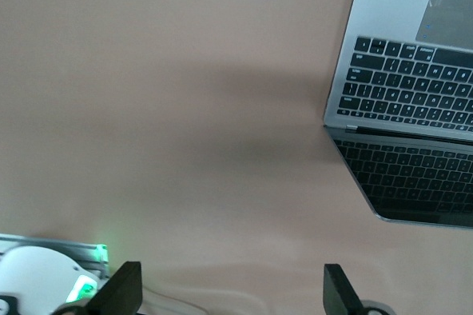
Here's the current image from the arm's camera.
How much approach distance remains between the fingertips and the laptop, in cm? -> Approximately 26.7 cm
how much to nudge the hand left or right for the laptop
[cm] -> Right: 23.1 cm
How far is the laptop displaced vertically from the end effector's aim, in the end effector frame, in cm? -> Up: 8.5 cm
